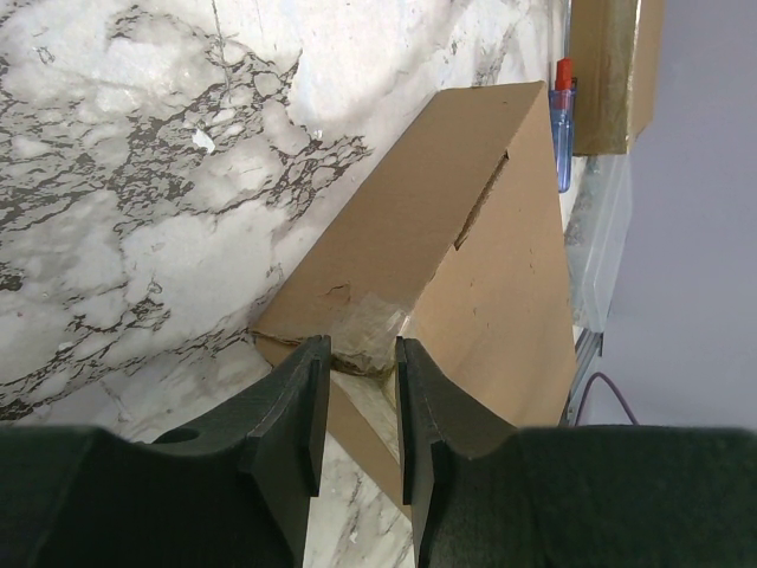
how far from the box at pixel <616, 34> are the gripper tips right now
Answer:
42.4 centimeters
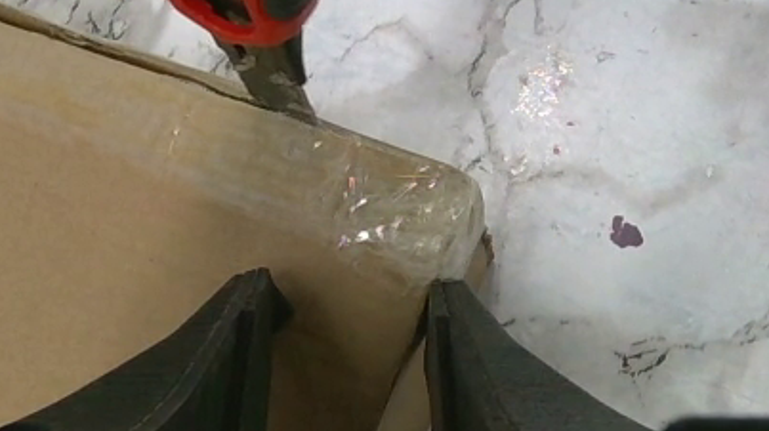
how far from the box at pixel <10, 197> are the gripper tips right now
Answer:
8.2 centimeters
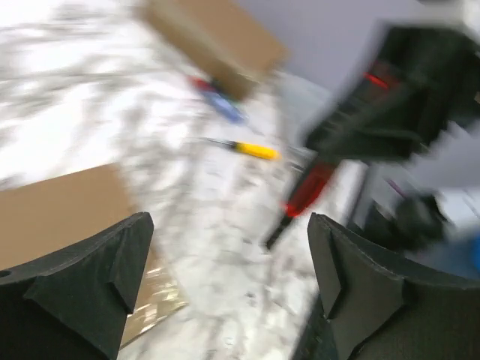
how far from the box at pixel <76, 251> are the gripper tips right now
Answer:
7.3 centimeters
